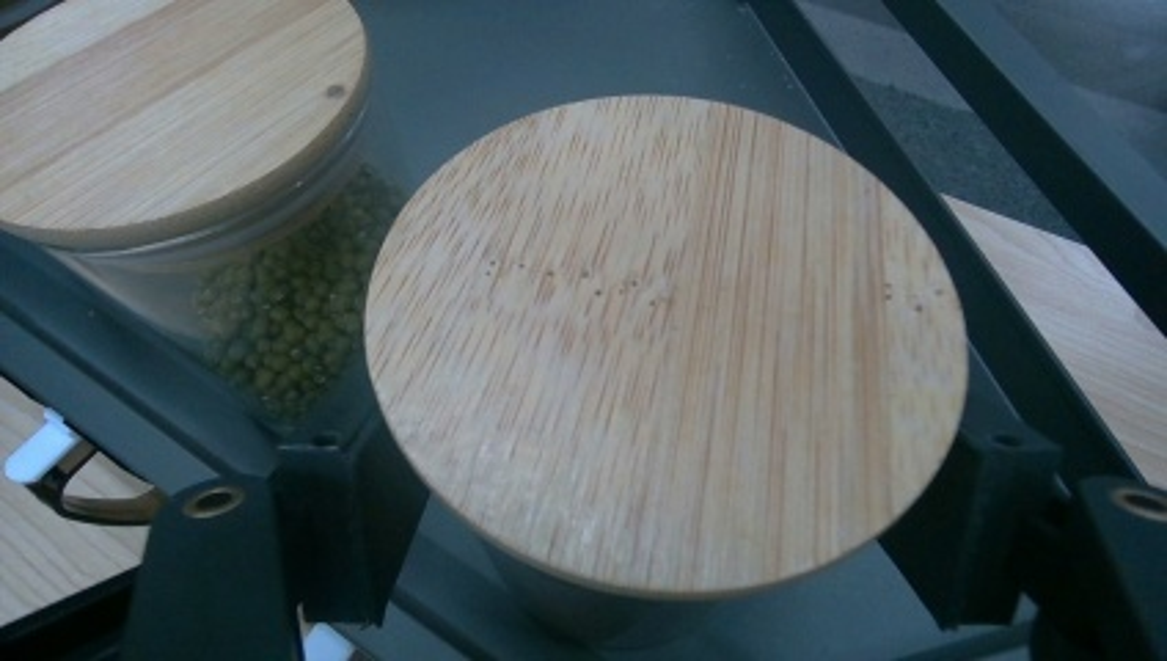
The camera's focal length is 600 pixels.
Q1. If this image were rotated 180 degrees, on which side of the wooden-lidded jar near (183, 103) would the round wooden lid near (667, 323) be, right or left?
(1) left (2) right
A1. 1

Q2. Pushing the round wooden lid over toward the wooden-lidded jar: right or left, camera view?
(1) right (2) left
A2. 2

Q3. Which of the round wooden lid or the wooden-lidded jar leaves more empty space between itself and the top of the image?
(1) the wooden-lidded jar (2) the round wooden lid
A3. 2

